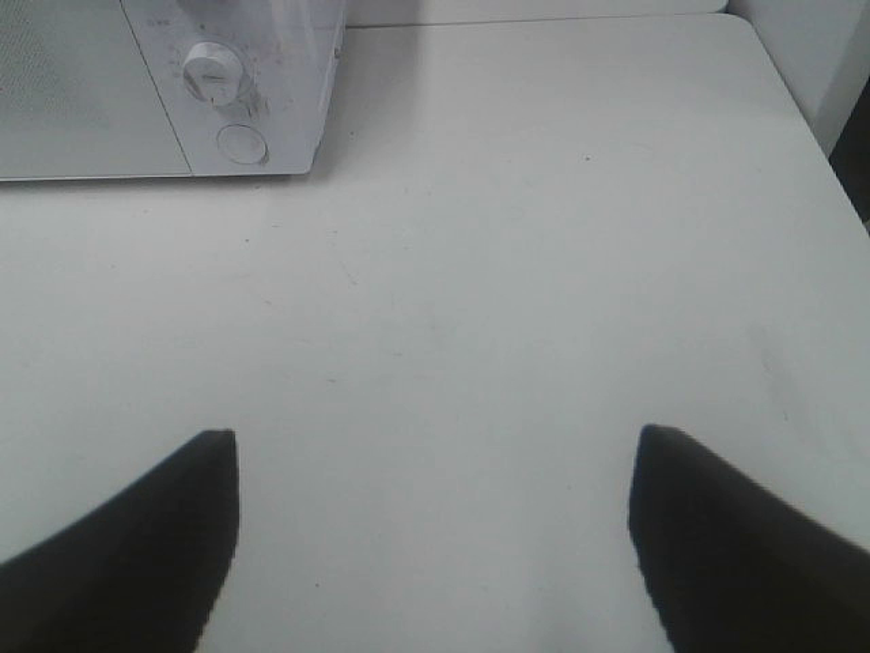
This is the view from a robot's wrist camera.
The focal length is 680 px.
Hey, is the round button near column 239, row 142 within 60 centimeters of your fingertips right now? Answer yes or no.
Yes
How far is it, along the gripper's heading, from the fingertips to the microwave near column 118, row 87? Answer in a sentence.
In the gripper's forward direction, the gap from the tips to the microwave measures 39.5 centimeters.
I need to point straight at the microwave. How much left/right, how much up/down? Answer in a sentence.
The gripper is lined up with the microwave once it moves 20.8 centimeters to the left and 4.1 centimeters up.
